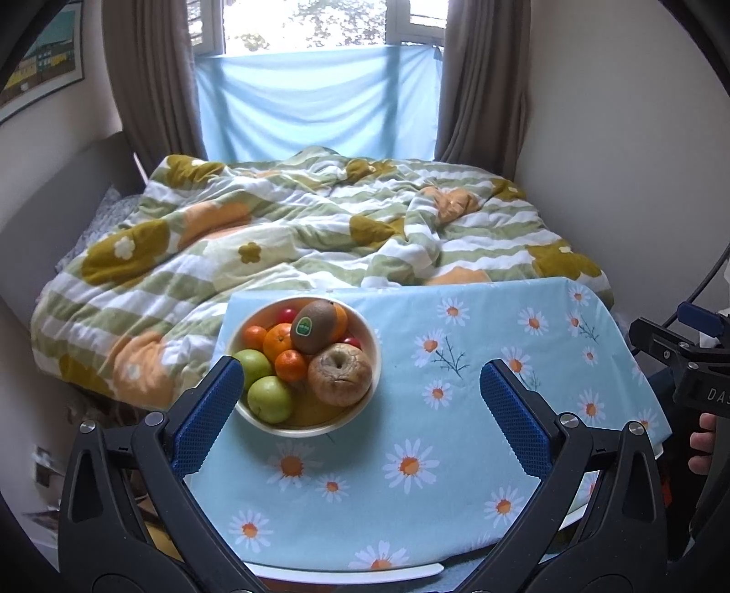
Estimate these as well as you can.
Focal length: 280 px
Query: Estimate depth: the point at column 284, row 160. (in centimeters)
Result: Around 121.6 cm
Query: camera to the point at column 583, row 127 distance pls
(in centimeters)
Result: Around 73.6 cm
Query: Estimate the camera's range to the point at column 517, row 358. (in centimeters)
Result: Around 36.1 cm
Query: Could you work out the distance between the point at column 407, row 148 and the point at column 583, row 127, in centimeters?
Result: Around 99.2 cm
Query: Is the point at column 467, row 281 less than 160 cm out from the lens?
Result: Yep
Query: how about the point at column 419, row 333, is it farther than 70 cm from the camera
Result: Nope
